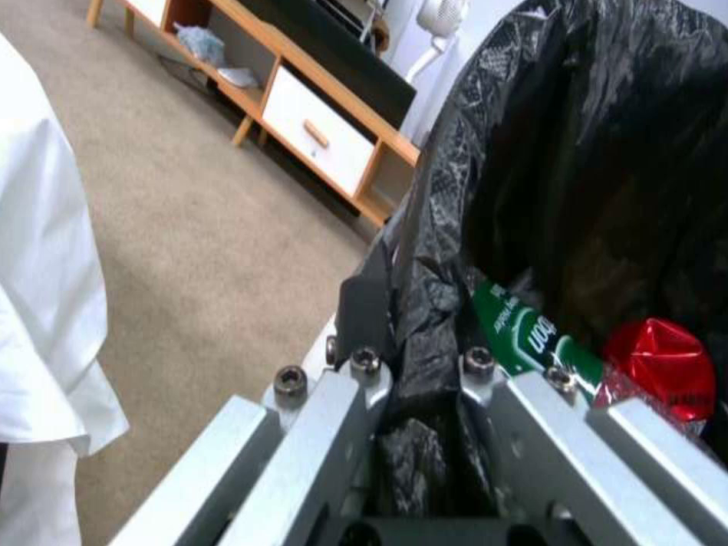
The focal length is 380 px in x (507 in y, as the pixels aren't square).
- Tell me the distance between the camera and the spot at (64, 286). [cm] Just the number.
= 25.7
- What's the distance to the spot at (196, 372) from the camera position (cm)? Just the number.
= 78.1
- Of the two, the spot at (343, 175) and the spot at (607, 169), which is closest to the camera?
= spot at (607, 169)
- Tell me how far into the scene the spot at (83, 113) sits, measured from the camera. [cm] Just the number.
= 114.8
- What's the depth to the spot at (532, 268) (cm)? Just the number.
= 20.9
